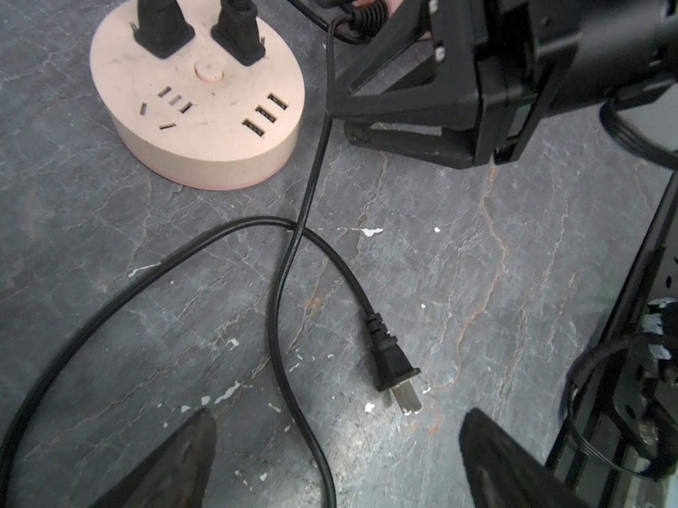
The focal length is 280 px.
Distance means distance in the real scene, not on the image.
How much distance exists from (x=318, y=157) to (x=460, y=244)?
0.12 m

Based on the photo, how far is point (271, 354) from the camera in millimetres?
154

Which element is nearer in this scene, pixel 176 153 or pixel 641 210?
pixel 176 153

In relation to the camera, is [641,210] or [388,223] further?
[641,210]

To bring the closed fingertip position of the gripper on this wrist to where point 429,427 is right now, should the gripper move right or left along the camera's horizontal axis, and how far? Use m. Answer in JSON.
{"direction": "right", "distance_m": 0.055}

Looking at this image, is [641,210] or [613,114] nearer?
[613,114]

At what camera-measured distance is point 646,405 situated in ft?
0.71

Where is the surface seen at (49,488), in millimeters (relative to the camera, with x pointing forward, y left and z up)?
(115, 118, -90)

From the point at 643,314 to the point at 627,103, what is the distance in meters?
0.22

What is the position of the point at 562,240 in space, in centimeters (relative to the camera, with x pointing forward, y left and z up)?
(26.0, -20.5, 1.1)

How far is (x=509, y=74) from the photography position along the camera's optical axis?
0.11 m

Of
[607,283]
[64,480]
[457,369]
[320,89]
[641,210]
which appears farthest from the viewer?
[641,210]

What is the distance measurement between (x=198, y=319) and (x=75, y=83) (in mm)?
147

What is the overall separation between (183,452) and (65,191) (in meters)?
0.15

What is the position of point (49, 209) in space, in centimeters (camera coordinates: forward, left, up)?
(14.3, 14.5, 2.1)

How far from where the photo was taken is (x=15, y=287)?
0.427 ft

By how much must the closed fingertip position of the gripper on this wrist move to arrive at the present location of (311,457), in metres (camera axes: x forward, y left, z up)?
(0.054, 0.015, -0.048)

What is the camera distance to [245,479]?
0.14 meters

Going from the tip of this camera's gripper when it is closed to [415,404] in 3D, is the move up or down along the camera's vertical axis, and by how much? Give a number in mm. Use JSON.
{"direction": "down", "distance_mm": 23}

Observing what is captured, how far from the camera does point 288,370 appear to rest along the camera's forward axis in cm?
15.7

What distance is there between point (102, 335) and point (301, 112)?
0.15 meters

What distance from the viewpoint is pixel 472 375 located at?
0.19m

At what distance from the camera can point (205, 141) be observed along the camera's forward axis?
0.15 metres

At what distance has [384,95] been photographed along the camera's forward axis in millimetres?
142

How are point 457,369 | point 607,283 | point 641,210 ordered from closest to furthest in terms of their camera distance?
point 457,369
point 607,283
point 641,210

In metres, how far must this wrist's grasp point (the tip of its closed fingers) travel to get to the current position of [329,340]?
0.07

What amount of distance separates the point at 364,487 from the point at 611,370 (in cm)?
21.6
